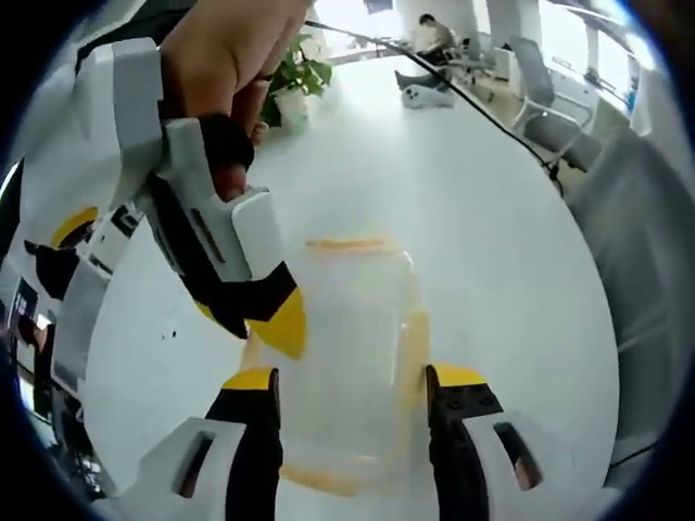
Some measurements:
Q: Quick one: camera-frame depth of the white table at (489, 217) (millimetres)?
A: 242 millimeters
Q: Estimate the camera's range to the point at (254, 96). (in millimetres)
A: 105 millimeters
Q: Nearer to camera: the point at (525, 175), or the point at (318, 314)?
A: The point at (318, 314)
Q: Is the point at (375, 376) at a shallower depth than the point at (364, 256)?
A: Yes
